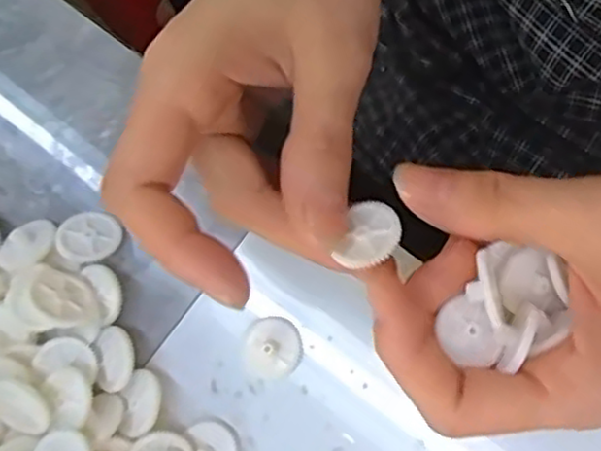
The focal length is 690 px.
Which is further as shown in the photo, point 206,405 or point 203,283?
point 206,405

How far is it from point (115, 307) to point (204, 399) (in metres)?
0.05

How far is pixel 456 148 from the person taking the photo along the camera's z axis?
38.1 cm

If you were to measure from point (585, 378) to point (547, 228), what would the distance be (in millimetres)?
42

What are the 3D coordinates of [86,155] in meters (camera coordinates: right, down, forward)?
(-0.083, -0.028, 0.281)

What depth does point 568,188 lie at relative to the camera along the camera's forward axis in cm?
18.4

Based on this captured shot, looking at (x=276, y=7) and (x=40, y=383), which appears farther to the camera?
(x=40, y=383)

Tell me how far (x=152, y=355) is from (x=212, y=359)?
0.02m

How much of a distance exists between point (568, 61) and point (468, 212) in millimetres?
139

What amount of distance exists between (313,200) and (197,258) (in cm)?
3.6

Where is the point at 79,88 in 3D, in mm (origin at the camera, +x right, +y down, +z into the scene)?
(-88, -55, 285)

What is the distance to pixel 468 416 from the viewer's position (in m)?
0.18

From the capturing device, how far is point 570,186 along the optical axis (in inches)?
7.26

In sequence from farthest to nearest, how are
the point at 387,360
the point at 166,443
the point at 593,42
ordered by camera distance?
the point at 593,42 → the point at 166,443 → the point at 387,360

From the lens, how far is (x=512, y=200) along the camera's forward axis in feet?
0.61

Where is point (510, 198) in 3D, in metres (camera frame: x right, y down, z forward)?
(0.059, -0.007, 0.188)

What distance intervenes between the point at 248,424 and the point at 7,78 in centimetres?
16.9

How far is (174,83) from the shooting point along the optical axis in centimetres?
19.7

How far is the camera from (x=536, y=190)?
18.7 centimetres

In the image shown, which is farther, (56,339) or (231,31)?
(56,339)

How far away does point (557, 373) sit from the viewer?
183mm

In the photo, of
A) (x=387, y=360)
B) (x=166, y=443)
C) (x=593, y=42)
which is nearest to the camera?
(x=387, y=360)

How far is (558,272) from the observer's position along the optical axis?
0.643ft
